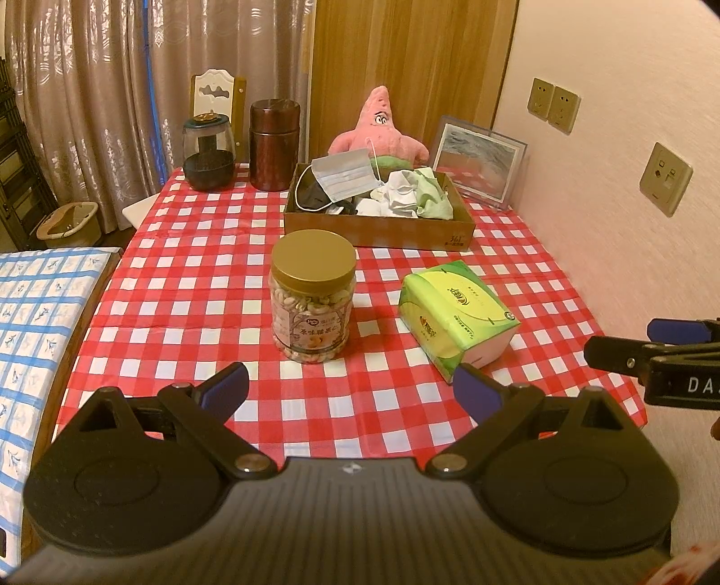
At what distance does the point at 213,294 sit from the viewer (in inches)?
18.70

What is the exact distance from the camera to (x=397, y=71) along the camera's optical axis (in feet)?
2.263

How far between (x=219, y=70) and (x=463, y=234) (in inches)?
43.74

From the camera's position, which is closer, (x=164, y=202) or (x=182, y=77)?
(x=164, y=202)

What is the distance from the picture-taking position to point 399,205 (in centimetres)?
57.4

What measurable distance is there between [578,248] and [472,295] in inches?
13.48

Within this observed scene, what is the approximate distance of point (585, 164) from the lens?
1.638 ft

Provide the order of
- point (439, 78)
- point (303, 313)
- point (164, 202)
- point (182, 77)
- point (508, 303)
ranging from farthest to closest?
point (182, 77) > point (439, 78) > point (164, 202) > point (508, 303) > point (303, 313)

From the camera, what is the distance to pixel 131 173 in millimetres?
1532

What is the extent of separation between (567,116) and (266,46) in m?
1.320

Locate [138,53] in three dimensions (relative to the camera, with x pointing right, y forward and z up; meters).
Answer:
(-1.011, 1.063, 1.102)

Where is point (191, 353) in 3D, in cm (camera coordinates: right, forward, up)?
(-20.7, 39.4, -8.8)

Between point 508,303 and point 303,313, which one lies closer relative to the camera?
point 303,313

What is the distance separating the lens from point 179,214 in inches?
24.27

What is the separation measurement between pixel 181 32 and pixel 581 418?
1820 millimetres

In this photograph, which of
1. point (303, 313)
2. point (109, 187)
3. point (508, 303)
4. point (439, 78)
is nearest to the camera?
point (303, 313)

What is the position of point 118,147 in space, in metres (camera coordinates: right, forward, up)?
(-1.284, 1.405, 0.760)

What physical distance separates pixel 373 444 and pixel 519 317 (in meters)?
0.312

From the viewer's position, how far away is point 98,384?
331 mm

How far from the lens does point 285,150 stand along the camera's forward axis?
2.186 feet

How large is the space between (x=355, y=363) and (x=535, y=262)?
1.419 ft

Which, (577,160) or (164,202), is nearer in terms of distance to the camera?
(577,160)

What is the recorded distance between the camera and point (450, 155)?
2.416 ft
